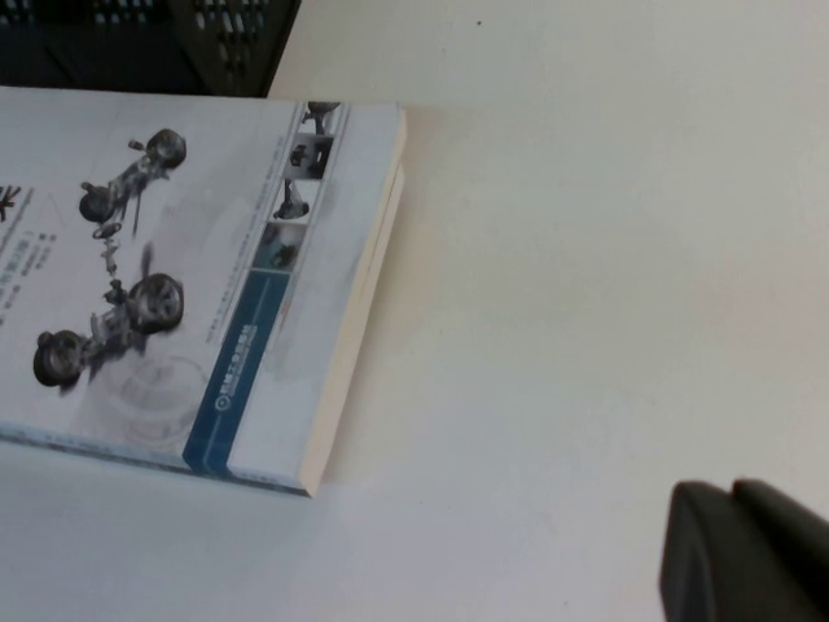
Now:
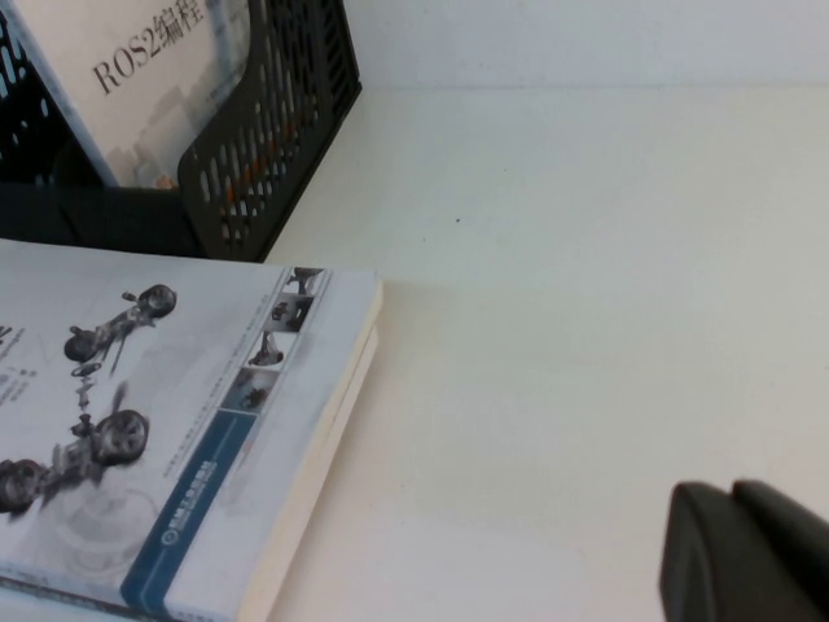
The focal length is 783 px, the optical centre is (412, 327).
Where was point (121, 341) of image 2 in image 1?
[137, 197]
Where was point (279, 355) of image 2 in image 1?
[304, 207]
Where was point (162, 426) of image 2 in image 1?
[196, 290]
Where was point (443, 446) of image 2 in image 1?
[480, 287]
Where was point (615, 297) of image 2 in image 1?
[656, 109]
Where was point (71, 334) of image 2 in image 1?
[84, 192]
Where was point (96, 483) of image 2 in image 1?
[140, 352]
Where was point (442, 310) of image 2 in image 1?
[468, 135]
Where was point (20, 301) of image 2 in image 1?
[21, 156]
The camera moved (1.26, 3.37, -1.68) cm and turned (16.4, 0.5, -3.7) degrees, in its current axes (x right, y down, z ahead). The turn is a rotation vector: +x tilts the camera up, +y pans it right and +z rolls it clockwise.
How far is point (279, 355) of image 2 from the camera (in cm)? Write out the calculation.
Same point in image 1: (304, 207)
Lens distortion: small
Without the rotation = (304, 207) rotated by (-16.4, -0.5, 3.7) degrees = (298, 426)
Disparity in y = 426 - 355 = 71 px
Pixels from centre = 426 - 327 = 99 px
Depth = (focal length · move down - pixels from centre · move ahead) / disparity = (783 · 3.37 - 99 · (-1.68)) / 71 = (2638.71 - (-166.32)) / 71 = 2805.03 / 71 = 39.5 cm
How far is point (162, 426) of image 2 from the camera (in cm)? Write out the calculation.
Same point in image 1: (196, 290)
Lens distortion: small
Without the rotation = (196, 290) rotated by (-16.4, -0.5, 3.7) degrees = (178, 503)
Disparity in y = 503 - 426 = 77 px
Pixels from centre = 503 - 327 = 176 px
Depth = (focal length · move down - pixels from centre · move ahead) / disparity = (783 · 3.37 - 176 · (-1.68)) / 77 = (2638.71 - (-295.68)) / 77 = 2934.39 / 77 = 38.1 cm
